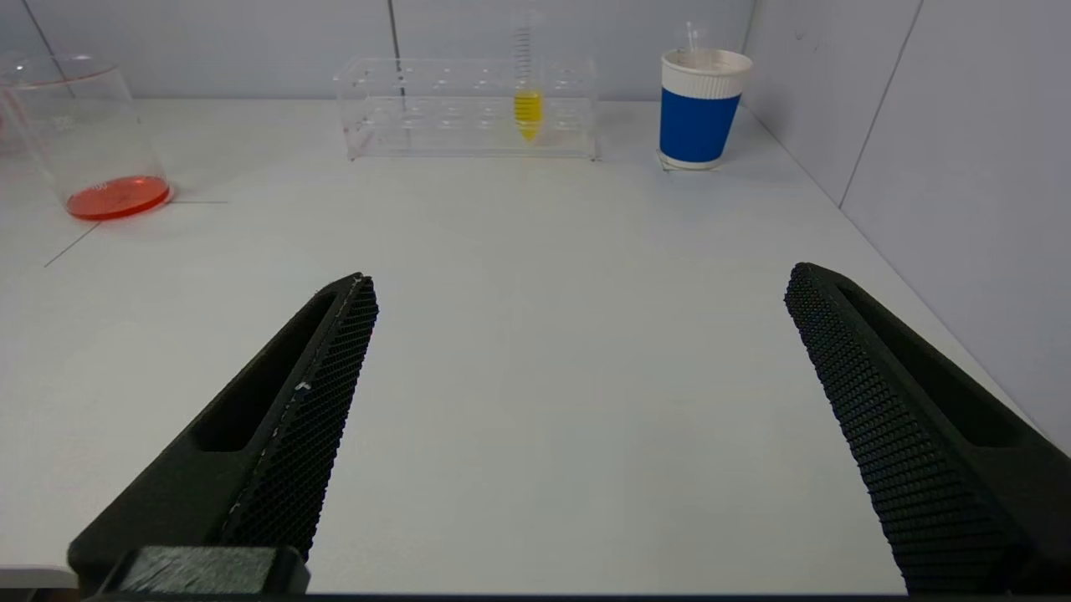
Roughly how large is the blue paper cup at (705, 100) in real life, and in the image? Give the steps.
Real size: about 10.9 cm
Edge pixels: (703, 168), (707, 49)
Size in pixels = sqrt((707 - 703)^2 + (168 - 49)^2) = 119 px
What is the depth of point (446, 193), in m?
0.464
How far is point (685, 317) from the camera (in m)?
0.337
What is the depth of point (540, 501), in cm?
23.6
